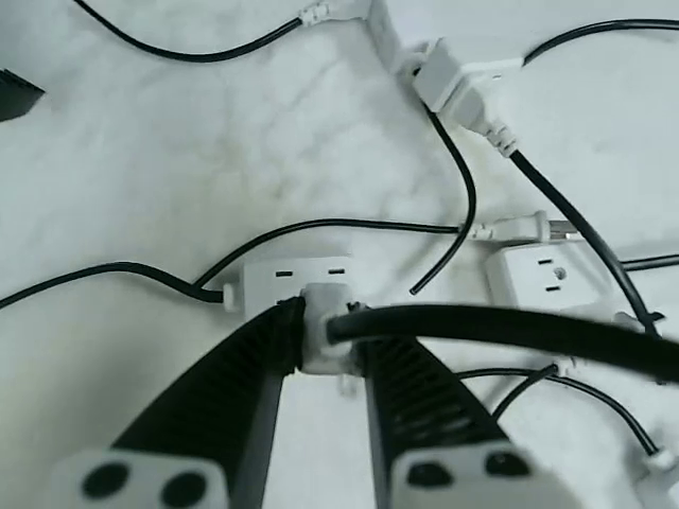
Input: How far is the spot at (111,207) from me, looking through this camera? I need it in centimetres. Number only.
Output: 22.2
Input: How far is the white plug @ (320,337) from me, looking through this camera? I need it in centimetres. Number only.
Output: 12.3
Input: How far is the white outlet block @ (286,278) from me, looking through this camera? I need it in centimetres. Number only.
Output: 21.6
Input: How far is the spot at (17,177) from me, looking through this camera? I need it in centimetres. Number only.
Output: 22.2
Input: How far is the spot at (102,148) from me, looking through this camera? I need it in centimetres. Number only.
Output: 23.3
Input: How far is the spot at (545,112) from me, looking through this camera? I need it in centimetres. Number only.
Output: 26.1
